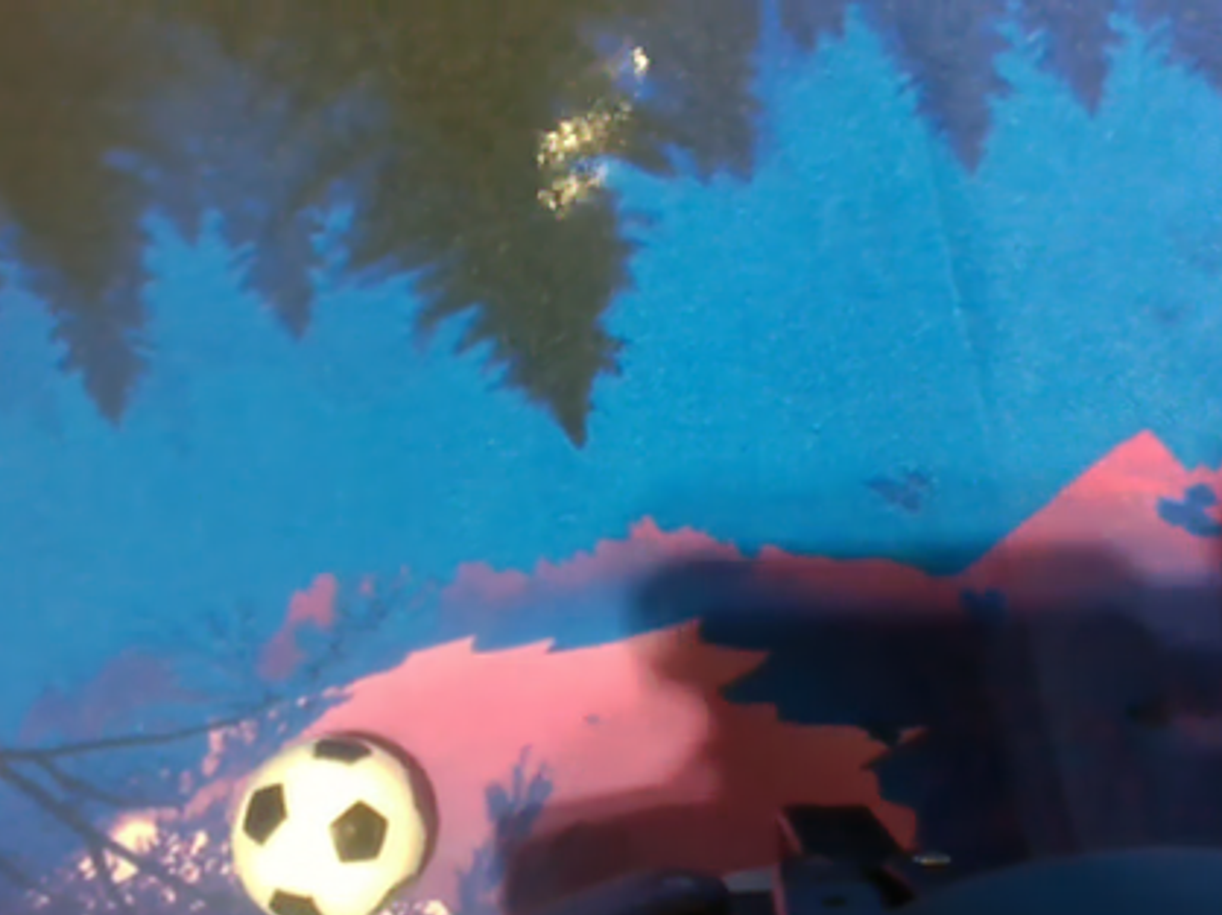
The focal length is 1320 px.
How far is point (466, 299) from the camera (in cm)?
25.4
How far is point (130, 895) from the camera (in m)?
0.272
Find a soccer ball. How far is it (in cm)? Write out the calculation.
Location: (337, 819)
Edges: (265, 763), (395, 893)
Span in pixels = sqrt((395 - 265)**2 + (893 - 763)**2) = 184 px
Actual span ~ 3.4 cm
Distance from the camera = focal length * actual span / span in pixels = 1320 * 3.4 / 184 = 24.4 cm
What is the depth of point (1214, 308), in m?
0.249
